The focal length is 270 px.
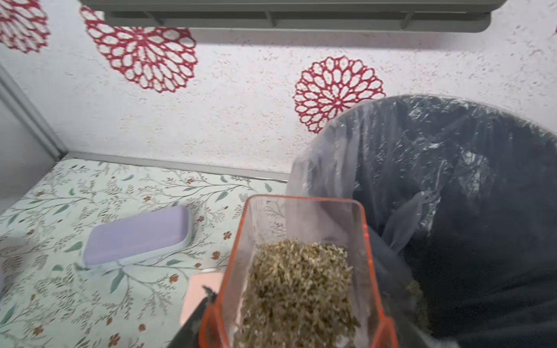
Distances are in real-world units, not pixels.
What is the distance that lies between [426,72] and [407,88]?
0.037m

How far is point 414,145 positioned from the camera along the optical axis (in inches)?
11.37

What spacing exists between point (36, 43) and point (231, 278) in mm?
698

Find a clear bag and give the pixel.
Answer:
(516,260)

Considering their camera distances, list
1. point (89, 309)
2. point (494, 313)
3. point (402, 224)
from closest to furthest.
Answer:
point (494, 313) < point (402, 224) < point (89, 309)

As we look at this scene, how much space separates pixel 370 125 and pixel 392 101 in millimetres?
32

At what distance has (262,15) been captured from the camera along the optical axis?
0.314m

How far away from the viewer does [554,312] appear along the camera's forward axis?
0.592 ft

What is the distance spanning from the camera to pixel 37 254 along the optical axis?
0.541 meters

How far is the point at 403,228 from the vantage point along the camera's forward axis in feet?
0.919

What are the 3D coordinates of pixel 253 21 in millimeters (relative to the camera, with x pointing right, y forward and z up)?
(-30, 322, 174)

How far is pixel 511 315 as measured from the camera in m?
0.205

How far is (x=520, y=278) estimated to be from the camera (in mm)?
213

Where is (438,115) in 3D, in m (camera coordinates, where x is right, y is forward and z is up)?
(0.169, 0.265, 0.057)

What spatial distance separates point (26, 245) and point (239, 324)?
2.154ft

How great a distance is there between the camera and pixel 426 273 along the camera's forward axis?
1.011 feet

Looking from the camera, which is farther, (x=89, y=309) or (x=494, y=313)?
(x=89, y=309)
